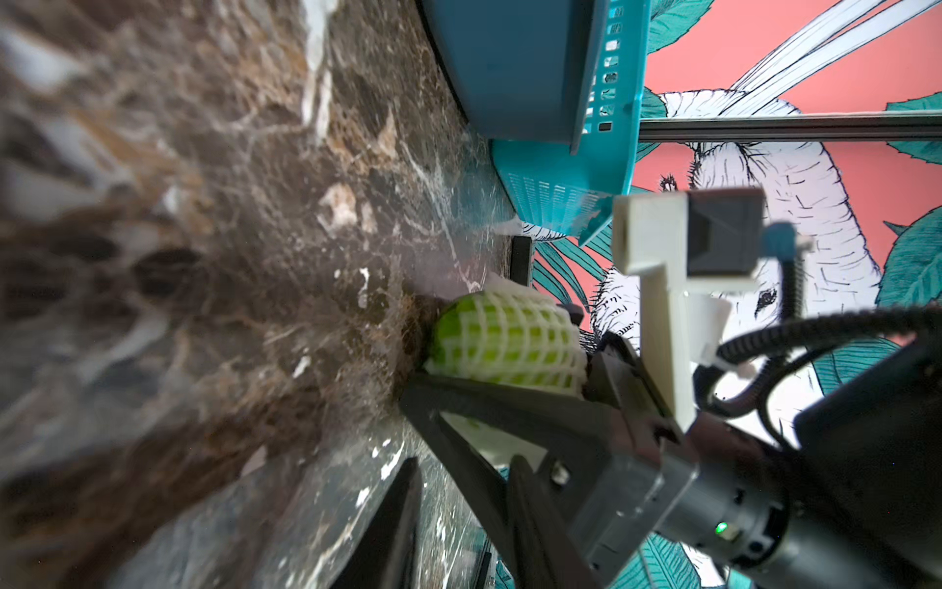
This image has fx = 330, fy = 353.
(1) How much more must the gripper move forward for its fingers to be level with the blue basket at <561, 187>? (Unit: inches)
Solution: That'd be 8.5 in.
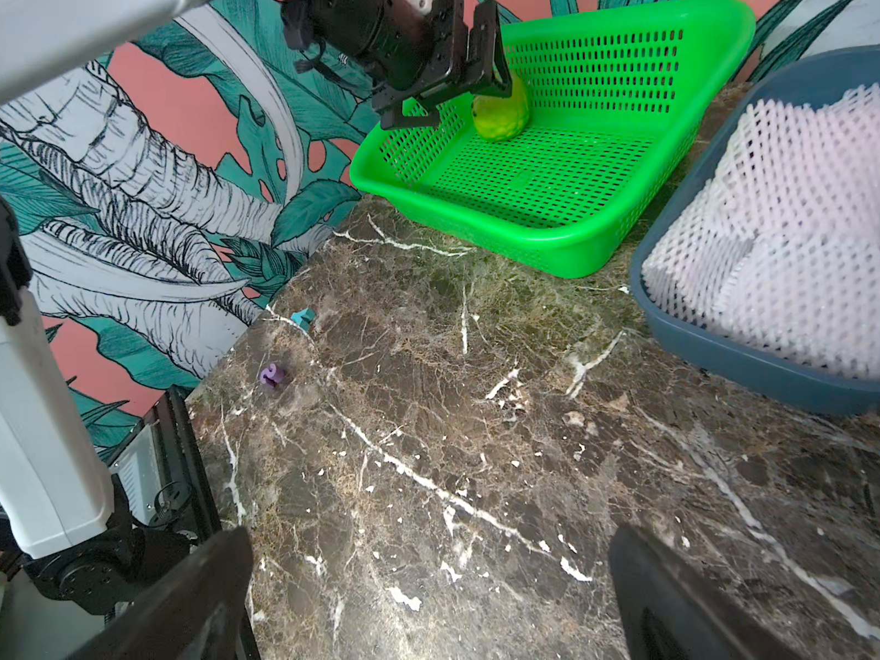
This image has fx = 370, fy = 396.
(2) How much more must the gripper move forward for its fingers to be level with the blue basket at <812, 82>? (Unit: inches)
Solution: That'd be 10.8 in.
